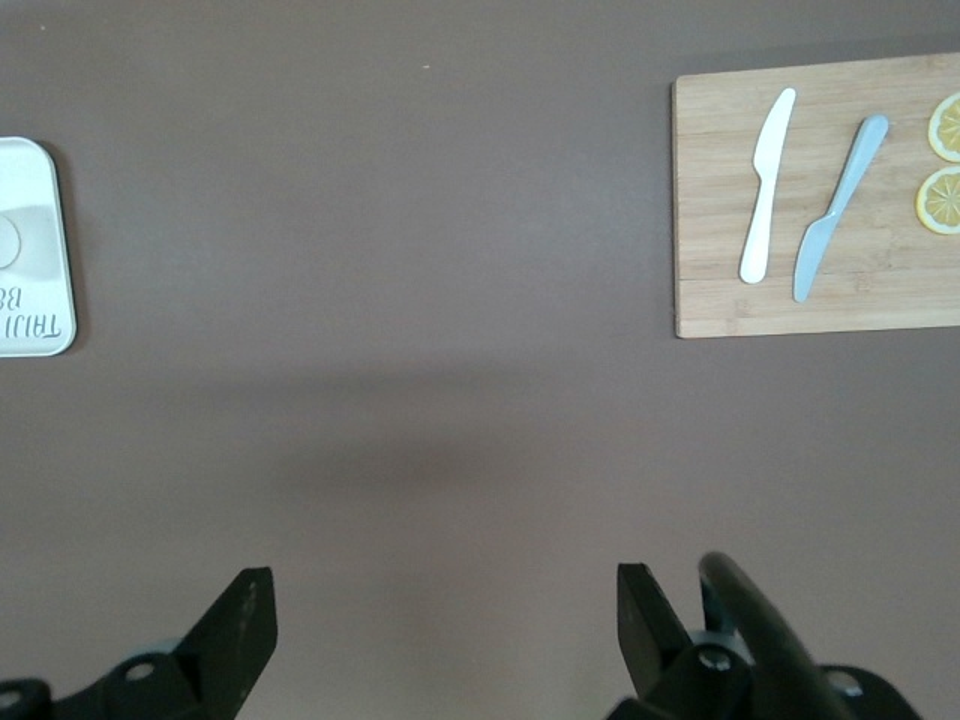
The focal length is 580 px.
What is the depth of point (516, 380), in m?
0.582
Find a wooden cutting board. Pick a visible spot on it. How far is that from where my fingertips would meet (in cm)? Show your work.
Where the fingertips would meet: at (445, 573), depth ≈ 16.4 cm
Wooden cutting board: at (888, 273), depth ≈ 53.2 cm
Forward = object depth - fingertip depth = 53.2 - 16.4 = 36.8 cm
Right of the fingertips ≈ 38.5 cm
Down from the fingertips ≈ -14.2 cm
Straight-line distance = √(forward² + right² + down²) = √(36.8² + 38.5² + (-14.2)²) = 55.1 cm
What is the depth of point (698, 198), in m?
0.535
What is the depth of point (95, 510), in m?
0.637
